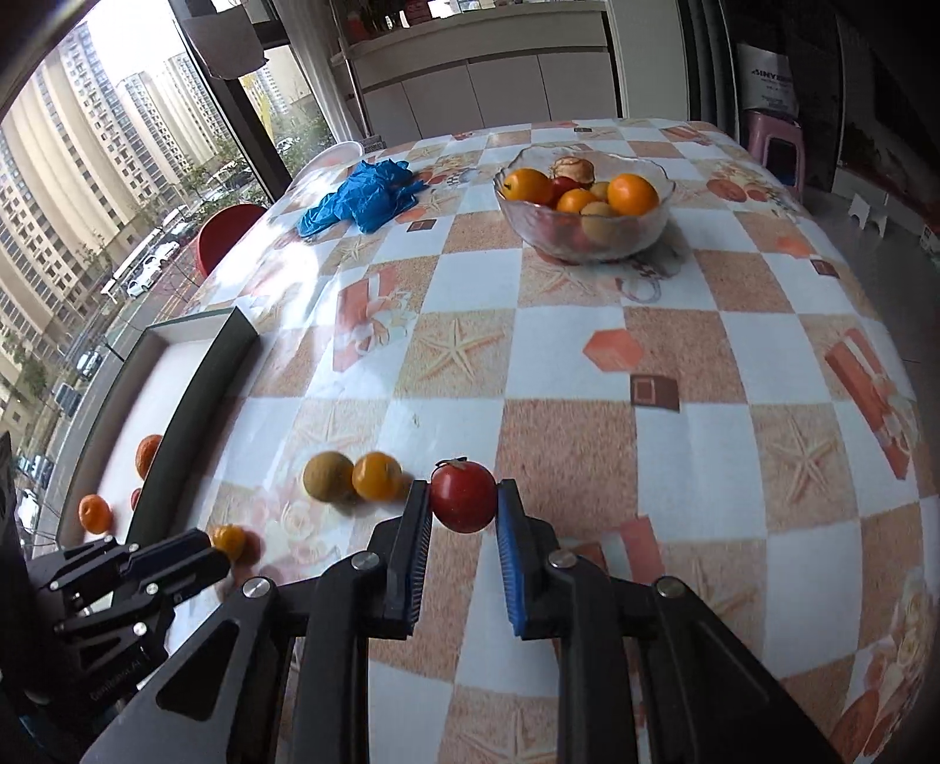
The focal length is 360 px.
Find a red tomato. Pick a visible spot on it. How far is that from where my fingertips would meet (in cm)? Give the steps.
Where the fingertips would meet: at (464, 501), depth ≈ 12.9 cm
Red tomato: at (462, 486), depth ≈ 11.1 cm
Ahead = object depth - fingertip depth = 11.1 - 12.9 = -1.8 cm
Right of the fingertips ≈ -0.1 cm
Down from the fingertips ≈ -1.0 cm
Total distance = √(ahead² + right² + down²) = √((-1.8)² + (-0.1)² + (-1.0)²) = 2.1 cm
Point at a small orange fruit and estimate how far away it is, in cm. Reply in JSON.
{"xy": [523, 184], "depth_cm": 20.5}
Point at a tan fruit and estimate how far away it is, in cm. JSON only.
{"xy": [328, 473], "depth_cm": 15.3}
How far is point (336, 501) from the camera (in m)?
0.157
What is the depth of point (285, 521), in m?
0.169
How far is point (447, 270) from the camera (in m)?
0.248
